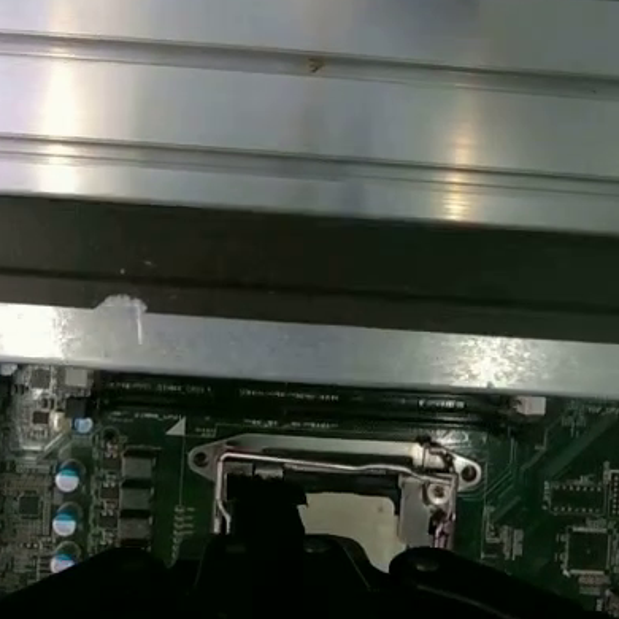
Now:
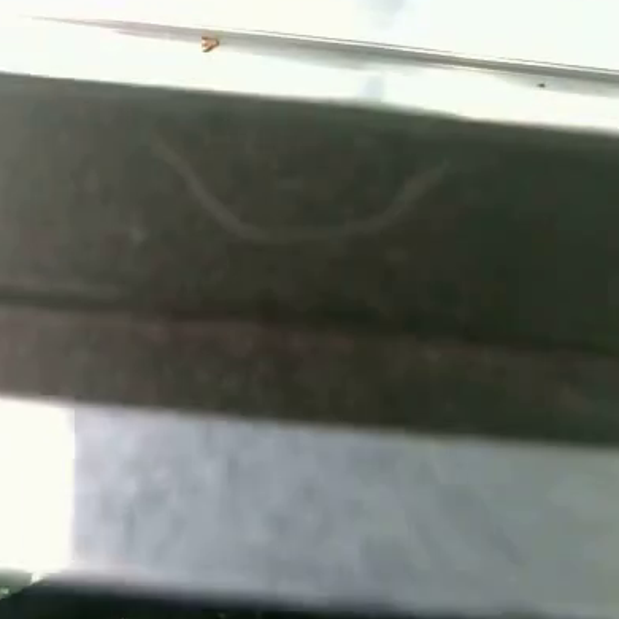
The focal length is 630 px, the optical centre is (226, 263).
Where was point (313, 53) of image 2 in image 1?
[402, 71]
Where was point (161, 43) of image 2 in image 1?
[276, 66]
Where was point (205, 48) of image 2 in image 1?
[312, 69]
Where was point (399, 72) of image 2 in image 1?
[473, 85]
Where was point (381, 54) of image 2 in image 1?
[458, 71]
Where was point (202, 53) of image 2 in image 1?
[310, 73]
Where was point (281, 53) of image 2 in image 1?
[376, 72]
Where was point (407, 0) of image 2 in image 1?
[479, 25]
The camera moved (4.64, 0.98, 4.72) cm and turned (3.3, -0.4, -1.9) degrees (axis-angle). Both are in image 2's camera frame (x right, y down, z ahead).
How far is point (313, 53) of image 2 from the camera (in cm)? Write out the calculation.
Same point in image 1: (402, 71)
Lens distortion: small
Without the rotation = (402, 71) rotated by (-3.3, 0.4, 1.9) degrees = (410, 116)
Parallax in x = 410 - 313 = 97 px
Pixels from centre = 410 - 226 = 184 px
Depth = (focal length × move right - pixels from centre × move ahead) / parallax = (630 × 4.64 - 184 × 4.72) / 97 = (2923.2 - 868.48) / 97 = 2054.72 / 97 = 21.2 cm
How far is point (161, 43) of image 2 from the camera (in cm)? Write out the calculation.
Same point in image 1: (276, 66)
Lens distortion: small
Without the rotation = (276, 66) rotated by (-3.3, 0.4, 1.9) degrees = (285, 107)
Parallax in x = 285 - 161 = 124 px
Pixels from centre = 285 - 226 = 59 px
Depth = (focal length × move right - pixels from centre × move ahead) / parallax = (630 × 4.64 - 59 × 4.72) / 124 = (2923.2 - 278.48) / 124 = 2644.72 / 124 = 21.3 cm
